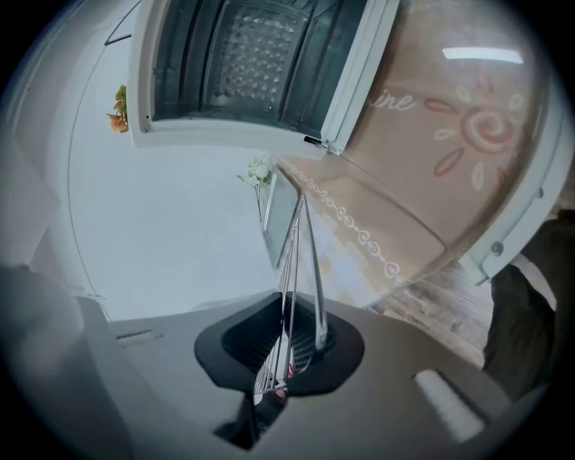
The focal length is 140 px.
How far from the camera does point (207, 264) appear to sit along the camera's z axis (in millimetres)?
780

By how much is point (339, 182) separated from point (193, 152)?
76.4cm

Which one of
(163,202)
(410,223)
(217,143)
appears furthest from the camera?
(163,202)

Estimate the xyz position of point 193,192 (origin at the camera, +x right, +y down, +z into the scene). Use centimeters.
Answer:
(-50.4, -19.8, 64.3)

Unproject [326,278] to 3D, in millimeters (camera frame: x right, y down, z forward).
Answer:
(69, 88, 233)

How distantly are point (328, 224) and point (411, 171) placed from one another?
0.14 m

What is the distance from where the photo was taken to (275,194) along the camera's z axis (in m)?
0.47

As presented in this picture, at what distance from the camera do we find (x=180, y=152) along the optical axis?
549mm

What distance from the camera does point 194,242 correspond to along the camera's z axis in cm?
71.5

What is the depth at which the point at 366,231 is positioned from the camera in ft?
0.51

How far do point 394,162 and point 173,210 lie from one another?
89.4 centimetres

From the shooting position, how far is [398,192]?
0.372ft

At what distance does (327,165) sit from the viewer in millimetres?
212

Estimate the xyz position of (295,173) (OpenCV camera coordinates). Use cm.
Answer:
(2.0, -13.8, 32.2)

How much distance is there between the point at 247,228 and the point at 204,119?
2.418ft

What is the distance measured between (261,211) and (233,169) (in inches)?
11.74

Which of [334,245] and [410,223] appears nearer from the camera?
[410,223]

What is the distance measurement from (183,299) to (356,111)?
1194mm

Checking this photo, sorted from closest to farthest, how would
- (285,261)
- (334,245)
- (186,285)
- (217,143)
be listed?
(217,143), (334,245), (285,261), (186,285)

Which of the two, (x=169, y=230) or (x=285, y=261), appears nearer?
(x=285, y=261)

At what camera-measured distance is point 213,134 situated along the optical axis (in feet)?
0.40

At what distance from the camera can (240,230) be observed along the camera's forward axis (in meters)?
0.81

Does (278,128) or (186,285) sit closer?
(278,128)
